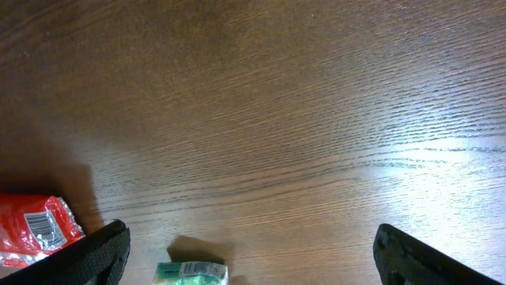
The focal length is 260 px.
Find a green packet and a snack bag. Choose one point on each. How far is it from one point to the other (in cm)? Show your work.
Green packet: pixel (198, 272), depth: about 25.2 cm
Snack bag: pixel (39, 228), depth: about 25.0 cm
Gap across the image: about 16.1 cm
Depth gap = 25.2 - 25.0 = 0.2 cm
Straight-line distance = sqrt(gap across the image^2 + depth gap^2) = sqrt(16.1^2 + 0.2^2) = 16.1 cm
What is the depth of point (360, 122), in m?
0.177
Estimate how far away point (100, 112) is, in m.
0.201
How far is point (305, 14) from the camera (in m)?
0.151
